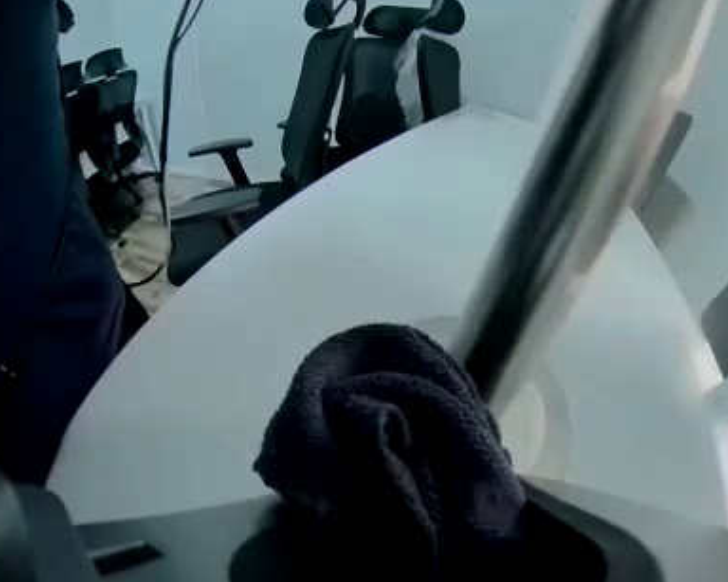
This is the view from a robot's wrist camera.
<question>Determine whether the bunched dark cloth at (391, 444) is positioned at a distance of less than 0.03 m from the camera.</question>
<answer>no</answer>
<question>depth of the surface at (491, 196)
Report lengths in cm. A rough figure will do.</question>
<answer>45</answer>
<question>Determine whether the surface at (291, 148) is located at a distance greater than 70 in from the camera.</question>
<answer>no</answer>
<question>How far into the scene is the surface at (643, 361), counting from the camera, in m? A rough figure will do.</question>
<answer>0.20</answer>
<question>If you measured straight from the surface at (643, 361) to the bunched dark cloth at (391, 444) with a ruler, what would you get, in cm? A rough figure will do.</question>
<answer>31</answer>
